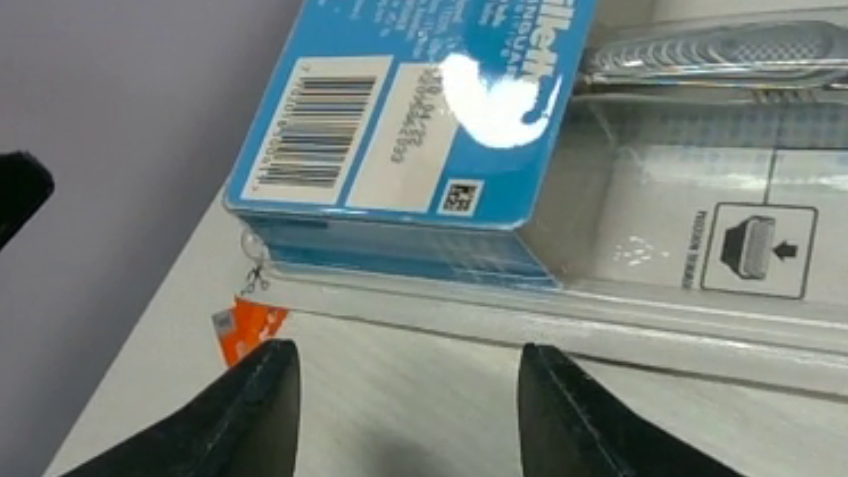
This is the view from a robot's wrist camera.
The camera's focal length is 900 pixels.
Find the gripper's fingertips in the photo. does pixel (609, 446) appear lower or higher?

Lower.

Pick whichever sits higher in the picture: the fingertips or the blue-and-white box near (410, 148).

The blue-and-white box near (410, 148).

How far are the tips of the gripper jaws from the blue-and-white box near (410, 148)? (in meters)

Approximately 0.037 m.

